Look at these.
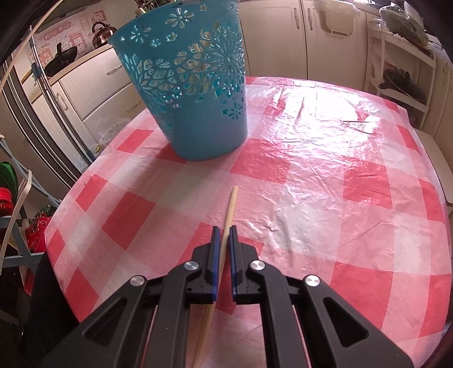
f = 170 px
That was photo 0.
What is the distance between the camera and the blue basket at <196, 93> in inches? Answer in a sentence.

Measured from the camera, the blue basket at <196, 93> is 4.9 inches away.

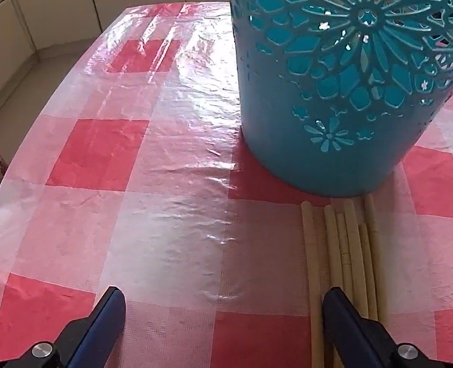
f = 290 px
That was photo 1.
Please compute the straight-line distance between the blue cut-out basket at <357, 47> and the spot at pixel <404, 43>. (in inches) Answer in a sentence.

The distance from the blue cut-out basket at <357, 47> to the spot at pixel <404, 43> is 0.6 inches.

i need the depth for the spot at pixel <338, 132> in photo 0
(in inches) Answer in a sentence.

The camera sees the spot at pixel <338, 132> in photo 0 at a depth of 6.9 inches.

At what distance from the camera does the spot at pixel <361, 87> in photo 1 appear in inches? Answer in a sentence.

From the lens, the spot at pixel <361, 87> in photo 1 is about 3.5 inches away.

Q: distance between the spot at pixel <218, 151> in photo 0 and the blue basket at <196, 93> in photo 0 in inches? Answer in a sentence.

The spot at pixel <218, 151> in photo 0 and the blue basket at <196, 93> in photo 0 sit about 2.8 inches from each other.

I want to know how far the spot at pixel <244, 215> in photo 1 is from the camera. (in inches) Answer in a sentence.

The distance between the lens and the spot at pixel <244, 215> in photo 1 is 5.6 inches.

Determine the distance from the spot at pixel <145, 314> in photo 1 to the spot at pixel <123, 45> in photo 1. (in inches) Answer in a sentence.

Between the spot at pixel <145, 314> in photo 1 and the spot at pixel <123, 45> in photo 1, the distance is 9.3 inches.

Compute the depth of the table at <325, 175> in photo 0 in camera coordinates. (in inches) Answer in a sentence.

As far as I can tell, the table at <325, 175> in photo 0 is 5.6 inches from the camera.

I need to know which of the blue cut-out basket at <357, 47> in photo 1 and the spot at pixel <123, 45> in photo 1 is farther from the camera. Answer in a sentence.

Comparing the spot at pixel <123, 45> in photo 1 and the blue cut-out basket at <357, 47> in photo 1, the more distant object is the spot at pixel <123, 45> in photo 1.

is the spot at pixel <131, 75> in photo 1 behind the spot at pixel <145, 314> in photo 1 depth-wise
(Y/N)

Y

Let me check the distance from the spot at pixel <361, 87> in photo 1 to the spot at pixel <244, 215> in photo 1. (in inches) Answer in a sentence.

As the crow flies, the spot at pixel <361, 87> in photo 1 to the spot at pixel <244, 215> in photo 1 is 3.2 inches.

